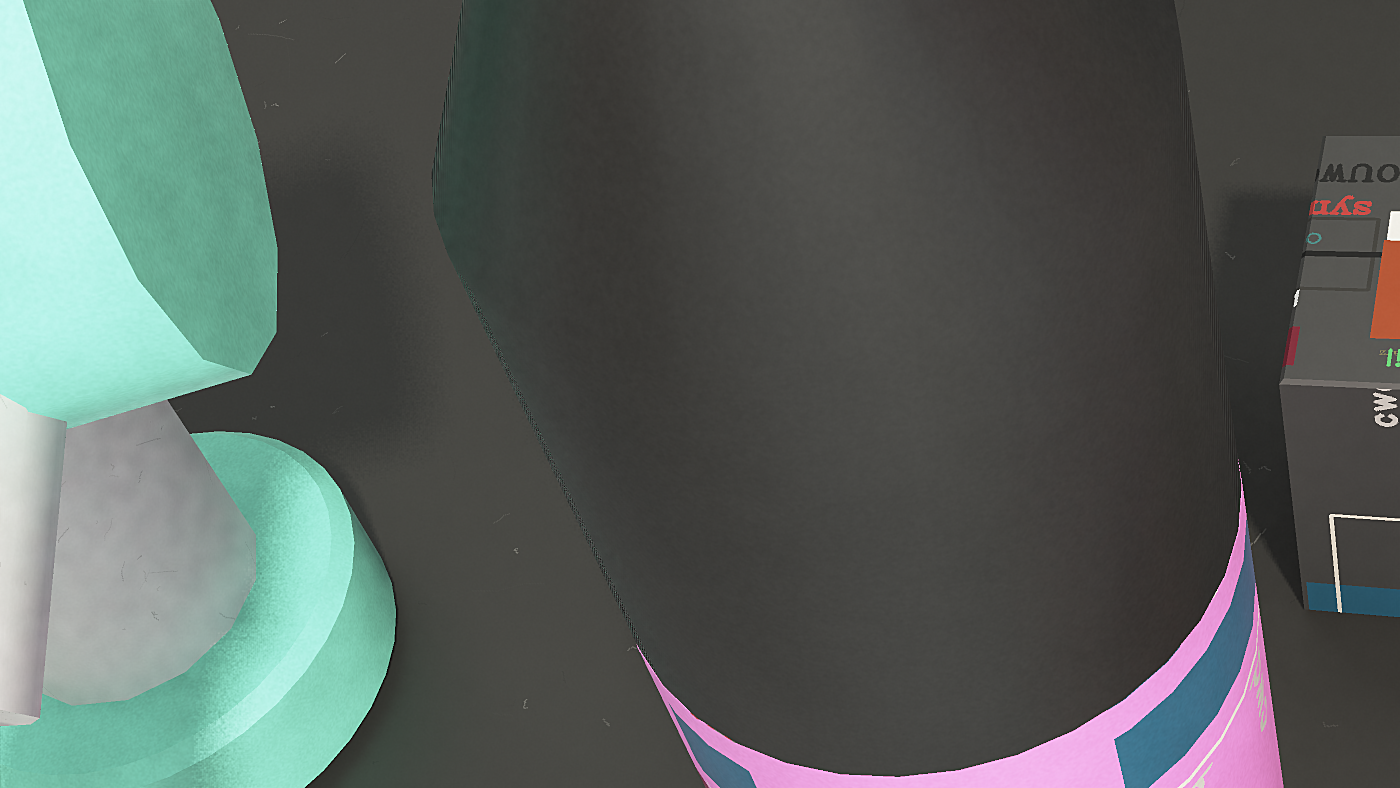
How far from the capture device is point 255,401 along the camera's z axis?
0.596 metres

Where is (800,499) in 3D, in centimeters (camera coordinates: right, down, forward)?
(1.1, 1.1, 23.7)

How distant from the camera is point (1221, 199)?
550 mm

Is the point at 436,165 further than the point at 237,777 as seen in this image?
No

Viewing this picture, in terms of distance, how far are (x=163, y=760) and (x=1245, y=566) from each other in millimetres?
266

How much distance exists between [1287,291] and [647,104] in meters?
0.341

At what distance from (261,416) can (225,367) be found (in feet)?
1.050

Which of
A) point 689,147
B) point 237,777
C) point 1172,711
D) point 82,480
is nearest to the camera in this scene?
point 689,147

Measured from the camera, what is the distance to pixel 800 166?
21.5 cm

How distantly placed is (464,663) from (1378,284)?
0.225 m

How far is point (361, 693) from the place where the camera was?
50.2cm

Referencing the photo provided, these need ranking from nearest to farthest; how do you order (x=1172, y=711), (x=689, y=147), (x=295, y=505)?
1. (x=689, y=147)
2. (x=1172, y=711)
3. (x=295, y=505)

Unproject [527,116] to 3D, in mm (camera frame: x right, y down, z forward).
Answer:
(-18, -29, 225)

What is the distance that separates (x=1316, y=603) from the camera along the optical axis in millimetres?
458

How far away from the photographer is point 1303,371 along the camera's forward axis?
0.410 meters

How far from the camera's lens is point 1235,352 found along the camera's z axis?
1.689 feet

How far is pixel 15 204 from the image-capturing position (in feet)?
0.809

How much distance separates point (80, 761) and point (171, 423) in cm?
7.7

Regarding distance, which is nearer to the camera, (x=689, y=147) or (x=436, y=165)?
(x=689, y=147)

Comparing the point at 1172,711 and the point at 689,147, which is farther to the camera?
the point at 1172,711

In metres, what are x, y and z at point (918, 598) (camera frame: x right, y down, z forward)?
(0.025, 0.023, 0.250)

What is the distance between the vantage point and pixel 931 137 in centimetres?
21.6

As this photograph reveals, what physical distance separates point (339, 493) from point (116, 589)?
0.223 ft
